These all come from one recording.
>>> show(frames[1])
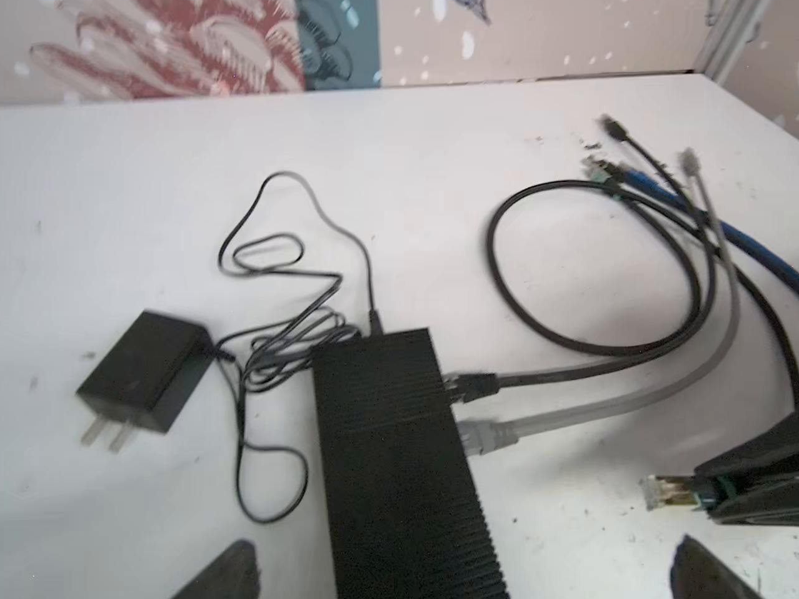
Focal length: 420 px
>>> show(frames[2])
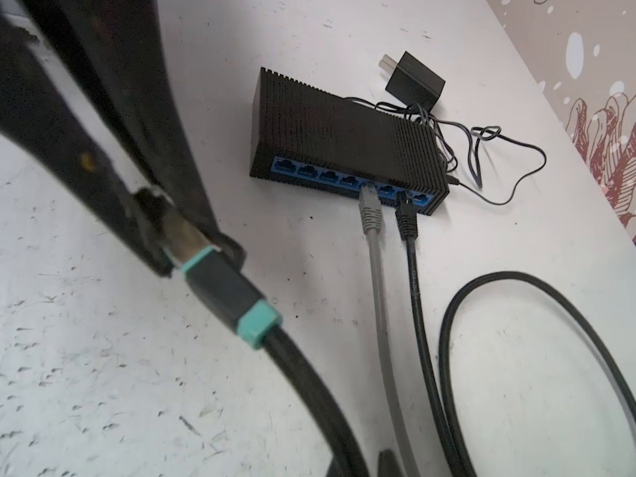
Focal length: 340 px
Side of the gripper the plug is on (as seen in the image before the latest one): left
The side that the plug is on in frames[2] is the right.
